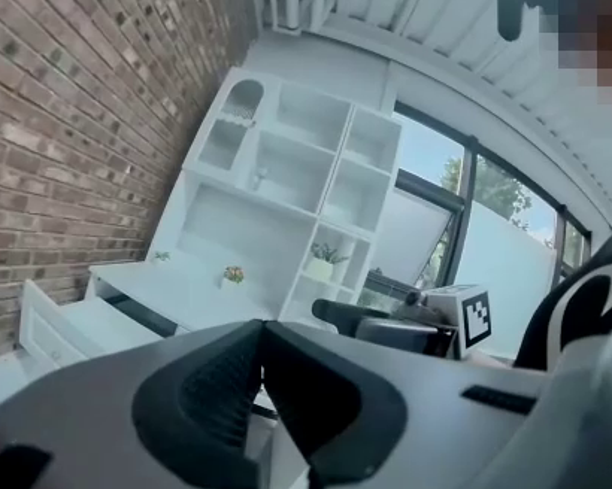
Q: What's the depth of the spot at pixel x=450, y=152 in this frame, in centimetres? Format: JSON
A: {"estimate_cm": 185.8}
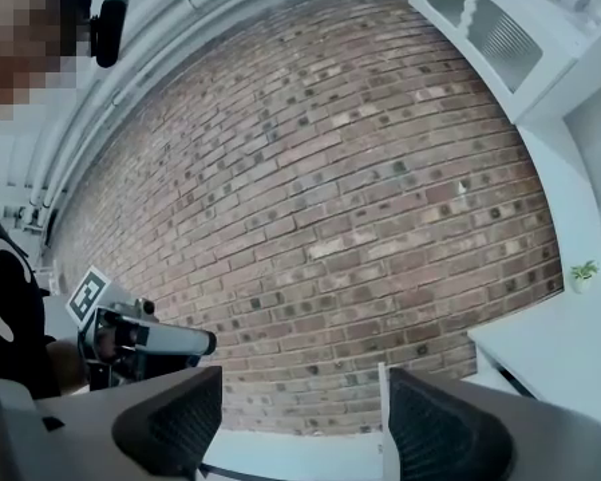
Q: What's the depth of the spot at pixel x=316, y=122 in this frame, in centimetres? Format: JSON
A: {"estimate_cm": 70.6}
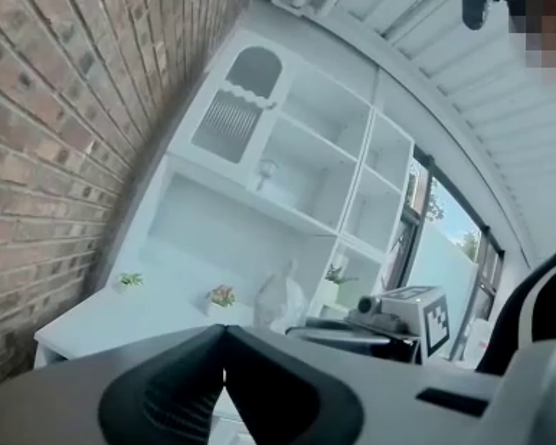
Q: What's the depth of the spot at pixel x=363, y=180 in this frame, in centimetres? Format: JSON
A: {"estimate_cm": 101.4}
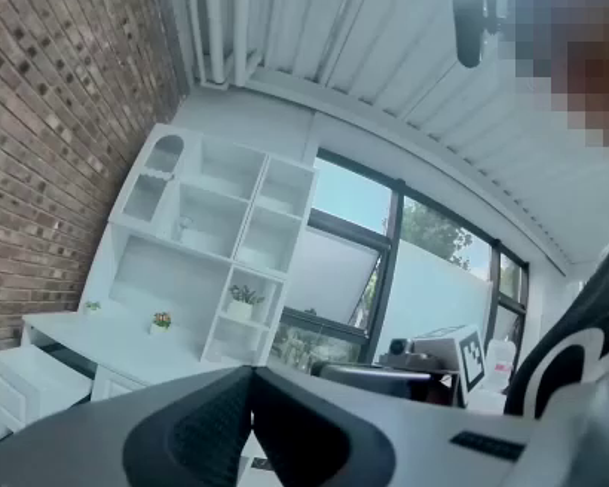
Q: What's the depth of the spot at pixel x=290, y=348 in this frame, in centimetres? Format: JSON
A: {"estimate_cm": 167.8}
